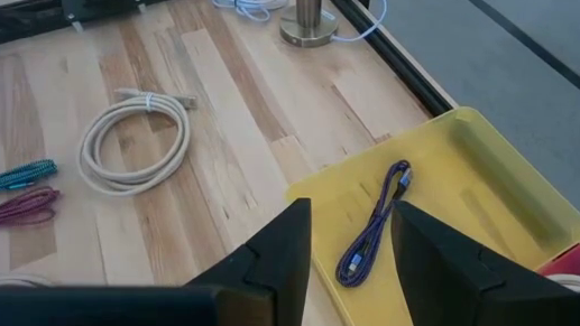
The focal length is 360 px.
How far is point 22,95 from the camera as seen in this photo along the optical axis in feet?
1.767

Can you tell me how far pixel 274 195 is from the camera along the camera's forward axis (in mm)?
435

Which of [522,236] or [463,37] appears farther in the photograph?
[463,37]

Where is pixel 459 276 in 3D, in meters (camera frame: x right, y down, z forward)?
(0.031, 0.020, 0.063)

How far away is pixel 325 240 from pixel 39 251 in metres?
0.311

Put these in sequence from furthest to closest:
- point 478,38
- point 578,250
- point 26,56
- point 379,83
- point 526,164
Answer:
point 478,38 → point 26,56 → point 379,83 → point 526,164 → point 578,250

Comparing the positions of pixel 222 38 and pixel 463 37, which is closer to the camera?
pixel 222 38

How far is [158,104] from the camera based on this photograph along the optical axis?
19.43 inches

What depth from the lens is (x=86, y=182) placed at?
456mm

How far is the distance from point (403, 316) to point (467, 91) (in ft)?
5.376

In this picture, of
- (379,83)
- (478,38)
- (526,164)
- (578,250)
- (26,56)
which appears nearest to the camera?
(578,250)

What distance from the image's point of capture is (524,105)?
1648 millimetres

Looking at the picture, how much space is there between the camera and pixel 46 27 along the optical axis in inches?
23.91

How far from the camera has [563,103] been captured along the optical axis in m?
1.644

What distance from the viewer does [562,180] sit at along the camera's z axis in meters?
1.424

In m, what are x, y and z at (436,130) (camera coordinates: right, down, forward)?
(0.180, -0.040, 0.428)

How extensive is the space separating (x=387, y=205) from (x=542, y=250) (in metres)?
0.169

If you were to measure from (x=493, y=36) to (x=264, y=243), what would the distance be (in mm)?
2304

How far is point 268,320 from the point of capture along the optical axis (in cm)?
5.5

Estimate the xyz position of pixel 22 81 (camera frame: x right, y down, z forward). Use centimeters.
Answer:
(-39.2, -12.1, 55.5)

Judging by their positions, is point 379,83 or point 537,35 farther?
point 537,35

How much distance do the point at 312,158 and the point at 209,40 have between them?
0.922 ft

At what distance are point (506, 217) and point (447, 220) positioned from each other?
6.9 centimetres
